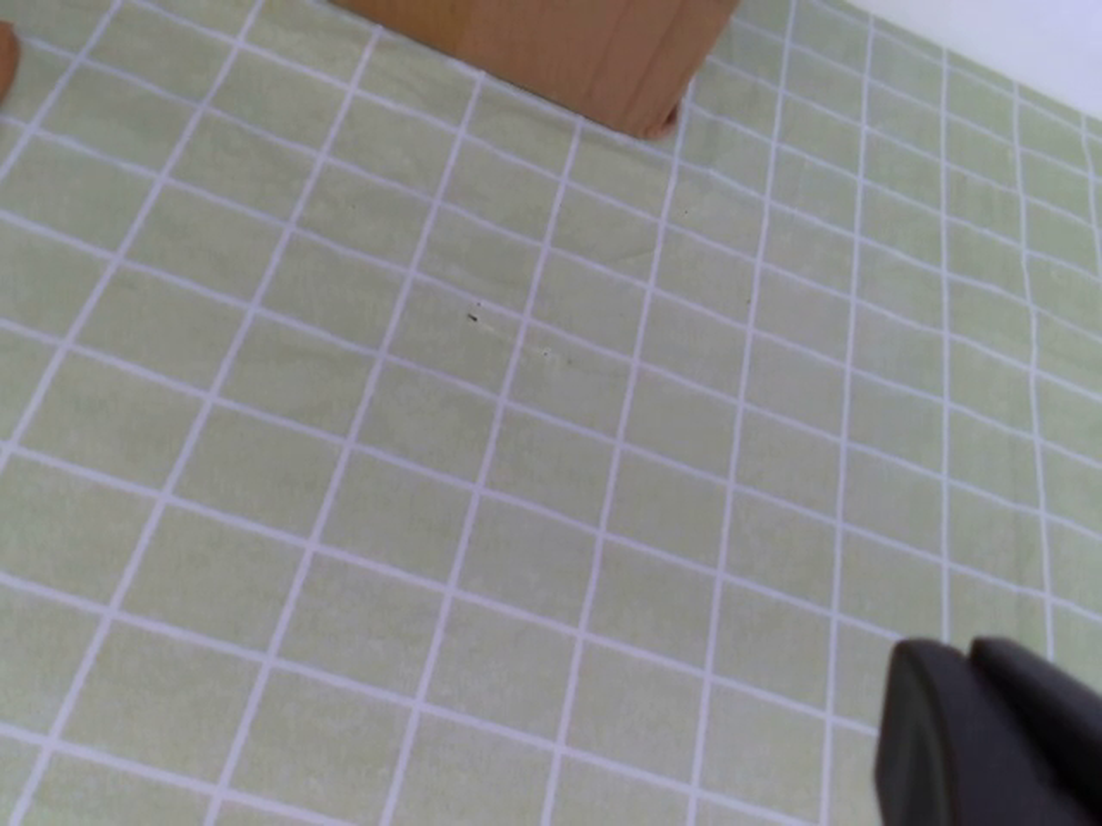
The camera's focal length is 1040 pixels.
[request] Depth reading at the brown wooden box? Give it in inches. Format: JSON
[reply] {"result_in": 18.3}
